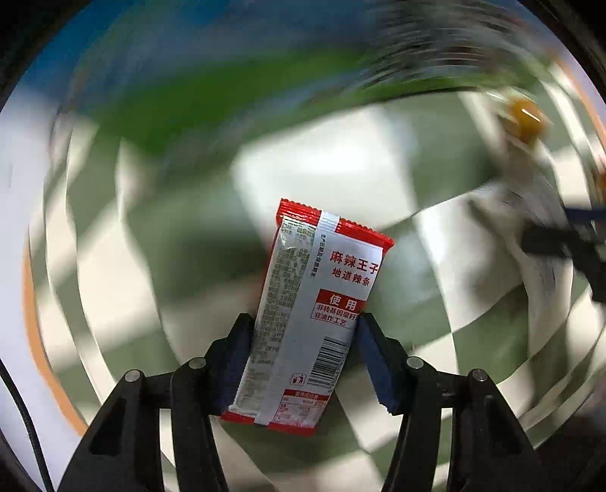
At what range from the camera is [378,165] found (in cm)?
10.2

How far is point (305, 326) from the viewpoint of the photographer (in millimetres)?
103

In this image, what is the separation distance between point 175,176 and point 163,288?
0.203 feet

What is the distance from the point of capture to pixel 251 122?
10.3cm

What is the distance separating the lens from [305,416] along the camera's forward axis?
10.7cm

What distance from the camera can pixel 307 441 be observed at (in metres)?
0.116

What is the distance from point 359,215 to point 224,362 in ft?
0.276

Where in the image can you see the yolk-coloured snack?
(525, 114)

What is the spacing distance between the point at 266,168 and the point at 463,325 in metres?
0.137

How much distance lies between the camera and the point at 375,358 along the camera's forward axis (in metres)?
0.083

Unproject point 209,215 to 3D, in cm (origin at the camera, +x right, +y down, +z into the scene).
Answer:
(-4.6, -1.8, 10.7)

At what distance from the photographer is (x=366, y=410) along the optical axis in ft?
0.371

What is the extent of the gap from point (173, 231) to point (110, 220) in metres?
0.057

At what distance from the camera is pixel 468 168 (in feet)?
0.329

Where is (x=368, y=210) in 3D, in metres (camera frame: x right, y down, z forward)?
(0.030, -0.019, 0.104)
